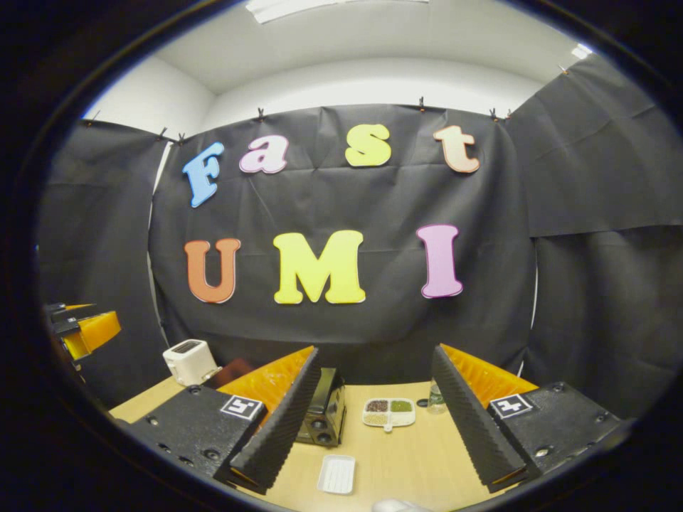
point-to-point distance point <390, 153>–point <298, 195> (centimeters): 42.1
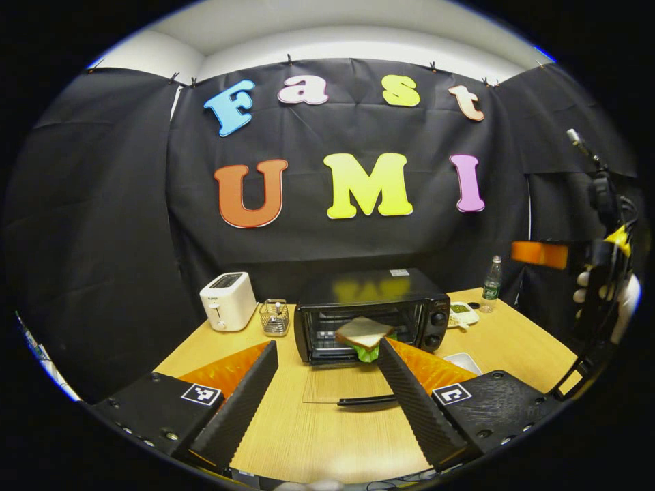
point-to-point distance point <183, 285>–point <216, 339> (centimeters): 39.3
